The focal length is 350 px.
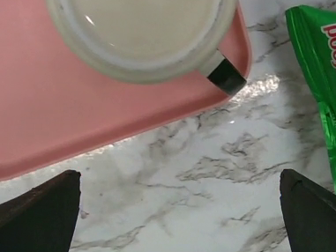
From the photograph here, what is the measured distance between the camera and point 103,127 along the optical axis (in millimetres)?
252

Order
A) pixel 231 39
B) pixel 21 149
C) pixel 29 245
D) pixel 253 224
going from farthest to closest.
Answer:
pixel 253 224, pixel 21 149, pixel 231 39, pixel 29 245

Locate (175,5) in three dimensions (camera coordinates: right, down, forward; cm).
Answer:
(0.3, -5.2, 14.8)

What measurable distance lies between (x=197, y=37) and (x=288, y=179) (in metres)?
0.071

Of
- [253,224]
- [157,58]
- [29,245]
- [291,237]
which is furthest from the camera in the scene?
[253,224]

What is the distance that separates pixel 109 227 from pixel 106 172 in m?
0.050

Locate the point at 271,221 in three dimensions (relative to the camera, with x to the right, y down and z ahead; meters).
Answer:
(0.089, 0.082, 0.287)

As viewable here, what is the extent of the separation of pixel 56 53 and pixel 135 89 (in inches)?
2.24

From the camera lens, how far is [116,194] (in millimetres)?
273

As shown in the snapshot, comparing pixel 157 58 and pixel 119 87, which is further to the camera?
pixel 119 87

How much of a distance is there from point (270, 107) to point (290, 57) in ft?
0.128

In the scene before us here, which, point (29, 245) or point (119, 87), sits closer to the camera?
point (29, 245)

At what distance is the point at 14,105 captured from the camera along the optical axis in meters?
0.245

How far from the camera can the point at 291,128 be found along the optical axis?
0.261m

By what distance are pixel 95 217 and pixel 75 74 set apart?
0.114 meters

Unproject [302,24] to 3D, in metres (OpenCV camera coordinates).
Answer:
(0.077, -0.058, 0.194)

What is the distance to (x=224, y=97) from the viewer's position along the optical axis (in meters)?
0.238

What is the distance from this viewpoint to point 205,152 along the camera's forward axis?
26.5 centimetres

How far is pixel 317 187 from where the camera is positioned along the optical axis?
0.374 feet

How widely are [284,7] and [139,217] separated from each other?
0.191m

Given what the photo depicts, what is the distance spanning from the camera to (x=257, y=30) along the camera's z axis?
9.32 inches

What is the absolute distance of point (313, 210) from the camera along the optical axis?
103 mm

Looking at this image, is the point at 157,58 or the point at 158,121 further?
the point at 158,121
